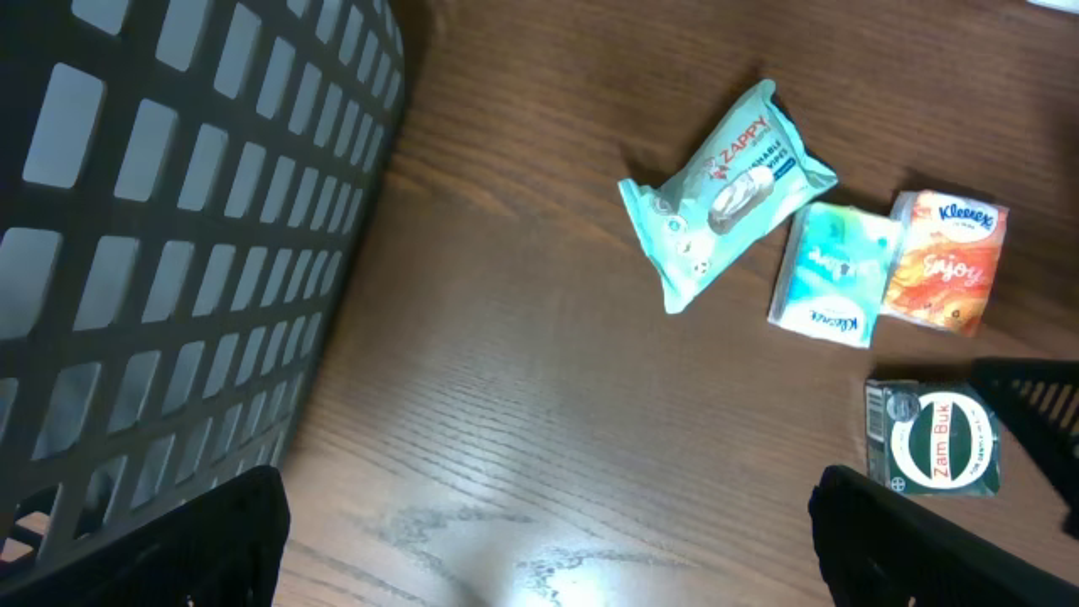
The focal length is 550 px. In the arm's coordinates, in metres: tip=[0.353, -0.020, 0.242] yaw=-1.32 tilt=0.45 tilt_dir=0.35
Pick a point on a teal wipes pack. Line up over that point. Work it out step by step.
Teal wipes pack: at (751, 177)
Where the gripper would land: (561, 354)
Error right in the picture ≈ 0.102 m
Error up in the picture ≈ 0.102 m
Picture right, in the arm's axes = (cos(yaw), sin(yaw)) = (cos(-1.32), sin(-1.32)) = (0.248, -0.969)
Picture up, in the arm's axes = (-sin(yaw), cos(yaw)) = (0.969, 0.248)
Move = error right * picture right + error up * picture up = 0.102 * (0.248, -0.969) + 0.102 * (0.969, 0.248) = (0.124, -0.074) m
New position = tip + move = (0.353, -0.020) + (0.124, -0.074) = (0.477, -0.094) m
Distance to move = sqrt(0.124^2 + (-0.074)^2) = 0.144 m
Lined up before the move (within 0.02 m)? 0.144 >= 0.02, so no
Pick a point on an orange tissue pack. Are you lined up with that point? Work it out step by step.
Orange tissue pack: at (946, 267)
Where the gripper would land: (561, 354)
Error right in the picture ≈ 0.212 m
Error up in the picture ≈ 0.055 m
Picture right, in the arm's axes = (cos(yaw), sin(yaw)) = (cos(-1.32), sin(-1.32)) = (0.248, -0.969)
Picture up, in the arm's axes = (-sin(yaw), cos(yaw)) = (0.969, 0.248)
Move = error right * picture right + error up * picture up = 0.212 * (0.248, -0.969) + 0.055 * (0.969, 0.248) = (0.106, -0.192) m
New position = tip + move = (0.353, -0.020) + (0.106, -0.192) = (0.459, -0.212) m
Distance to move = sqrt(0.106^2 + (-0.192)^2) = 0.219 m
Lined up (within 0.02 m)? 0.219 >= 0.02, so no
